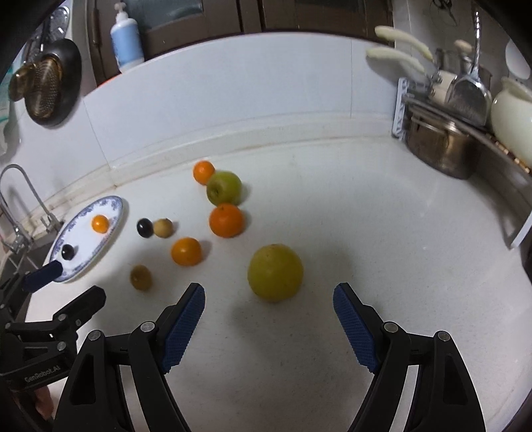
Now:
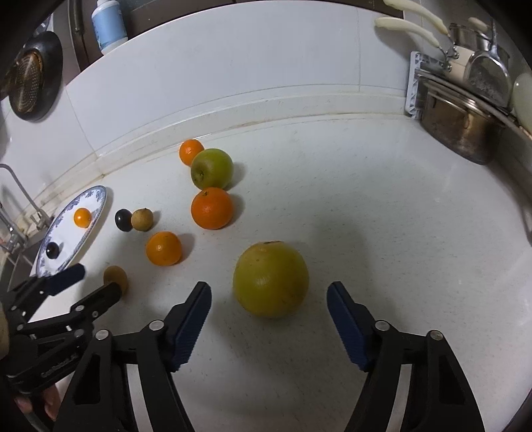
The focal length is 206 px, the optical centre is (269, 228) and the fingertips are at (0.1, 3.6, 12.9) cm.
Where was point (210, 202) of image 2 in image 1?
[225, 215]
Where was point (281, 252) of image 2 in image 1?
[284, 250]
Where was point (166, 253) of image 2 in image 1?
[190, 255]
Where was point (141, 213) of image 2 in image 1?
[163, 222]
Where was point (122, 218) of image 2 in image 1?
[144, 226]
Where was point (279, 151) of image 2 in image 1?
[280, 173]
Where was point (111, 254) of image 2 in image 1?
[132, 256]
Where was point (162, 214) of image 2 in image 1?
[180, 224]
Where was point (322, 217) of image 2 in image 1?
[317, 228]
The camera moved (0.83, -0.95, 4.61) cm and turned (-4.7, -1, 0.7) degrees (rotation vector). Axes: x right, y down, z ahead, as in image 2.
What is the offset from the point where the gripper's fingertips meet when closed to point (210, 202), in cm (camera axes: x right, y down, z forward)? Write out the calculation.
In image 1: (225, 215)
Lens distortion: too large to triangulate
Estimated depth ≈ 17.3 cm
Right of the camera ≈ -5.1 cm
Down from the camera ≈ -2.3 cm
Offset = (right, down, depth) − fingertips = (-5.1, -2.3, 17.3) − (0.1, 3.6, 12.9) = (-5.2, -5.9, 4.4) cm
Between the fingers? no
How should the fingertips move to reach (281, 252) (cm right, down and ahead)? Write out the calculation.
In image 1: (284, 250)
Lens distortion: small
Without the rotation = (284, 250) rotated by (4.7, 1, -0.7) degrees = (288, 233)
Shift in y = 233 − 252 = -19 px
Pixels from centre = 233 − 228 = 5 px
Depth = (focal length × move down − pixels from centre × move ahead) / shift = (206 × (-0.95) − 5 × 4.61) / (-19) = (-195.7 − 23.05) / (-19) = -218.75 / (-19) = 11.5 cm
Right of the camera = (x − centre x) × depth / focal length = (281 − 269) × 11.5 / 206 = 0.7 cm
Down from the camera = (y − centre y) × depth / focal length = (252 − 228) × 11.5 / 206 = 1.3 cm
Offset = (right, down, depth) − fingertips = (0.7, 1.3, 11.5) − (0.1, 3.6, 12.9) = (0.6, -2.3, -1.4) cm
Between the fingers? no
